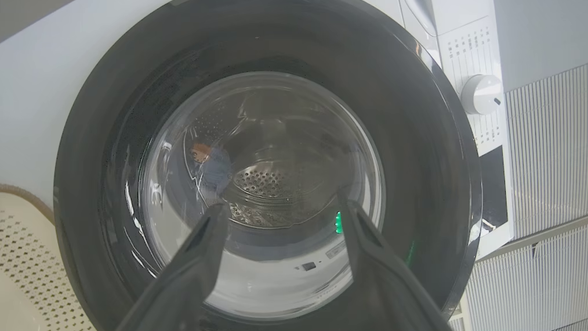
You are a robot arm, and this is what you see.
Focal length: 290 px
**Guess how far the surface at column 2, row 173 is from the lens. Tell me briefly.**
Roughly 15in.

**Estimate how far the surface at column 85, row 100 lies from the surface at column 6, row 143 in the physical scene. Tell me briefly.**
Close to 7in.

**Need depth of the surface at column 85, row 100 from the camera. Answer in a sentence.**
It's 12in away.

**Could you figure out which of the surface at column 6, row 143 and the surface at column 80, row 280 is farther away? Tell me briefly.**
Looks like the surface at column 6, row 143.

**Report the depth value at the surface at column 35, row 326. Answer in a sentence.**
The camera is 17in from the surface at column 35, row 326.

